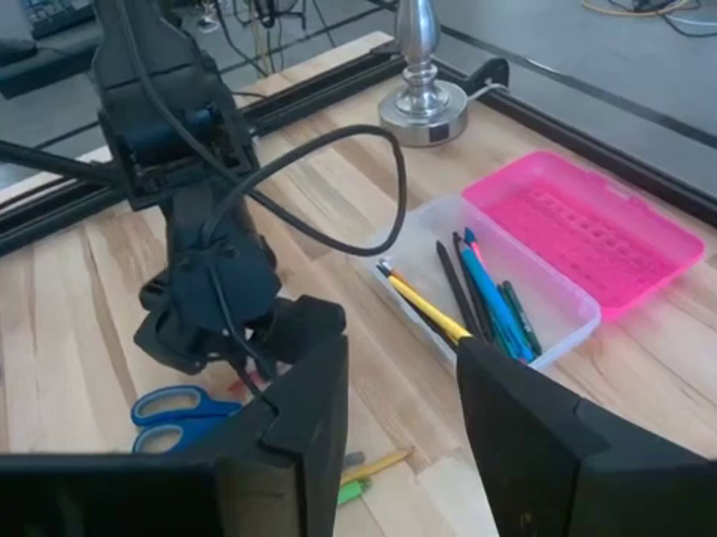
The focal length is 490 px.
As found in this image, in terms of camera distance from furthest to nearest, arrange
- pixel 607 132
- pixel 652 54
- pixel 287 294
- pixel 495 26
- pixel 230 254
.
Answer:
1. pixel 495 26
2. pixel 652 54
3. pixel 607 132
4. pixel 287 294
5. pixel 230 254

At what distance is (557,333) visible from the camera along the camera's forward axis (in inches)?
17.38

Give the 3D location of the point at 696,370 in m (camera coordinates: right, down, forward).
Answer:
(0.284, 0.086, 0.405)

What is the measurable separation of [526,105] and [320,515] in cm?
70.2

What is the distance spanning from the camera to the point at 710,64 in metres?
2.320

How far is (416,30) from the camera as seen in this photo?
1.964 ft

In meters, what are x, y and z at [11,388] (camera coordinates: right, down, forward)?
(-0.361, 0.125, 0.500)

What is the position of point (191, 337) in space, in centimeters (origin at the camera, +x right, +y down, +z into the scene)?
(-11.5, 4.8, 33.6)

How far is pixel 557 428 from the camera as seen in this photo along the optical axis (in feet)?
0.214

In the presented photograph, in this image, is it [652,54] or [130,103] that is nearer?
[130,103]

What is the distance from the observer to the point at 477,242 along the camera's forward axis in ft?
1.726

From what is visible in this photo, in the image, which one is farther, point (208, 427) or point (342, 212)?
point (342, 212)

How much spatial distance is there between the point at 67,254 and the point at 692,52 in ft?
9.560

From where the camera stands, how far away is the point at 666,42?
2.521m

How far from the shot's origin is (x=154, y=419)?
1.443 feet

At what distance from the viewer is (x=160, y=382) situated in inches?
18.78

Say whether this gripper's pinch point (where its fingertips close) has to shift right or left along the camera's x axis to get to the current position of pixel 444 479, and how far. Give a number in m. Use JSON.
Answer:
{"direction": "right", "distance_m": 0.057}

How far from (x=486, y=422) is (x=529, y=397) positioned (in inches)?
0.60

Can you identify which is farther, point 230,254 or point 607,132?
point 607,132

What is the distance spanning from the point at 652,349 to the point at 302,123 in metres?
0.570

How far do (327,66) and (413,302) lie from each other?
1.876ft

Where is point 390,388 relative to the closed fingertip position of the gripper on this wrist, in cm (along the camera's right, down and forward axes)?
(1.9, 8.9, 32.7)

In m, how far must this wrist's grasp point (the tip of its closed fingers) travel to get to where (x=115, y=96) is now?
0.278

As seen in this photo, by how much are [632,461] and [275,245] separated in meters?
0.549

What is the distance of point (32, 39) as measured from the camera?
1.015m

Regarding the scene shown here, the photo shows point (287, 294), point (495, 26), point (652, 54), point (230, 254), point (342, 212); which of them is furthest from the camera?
point (495, 26)

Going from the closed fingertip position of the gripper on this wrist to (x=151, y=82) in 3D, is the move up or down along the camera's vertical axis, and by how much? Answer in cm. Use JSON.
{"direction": "up", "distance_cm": 13.5}
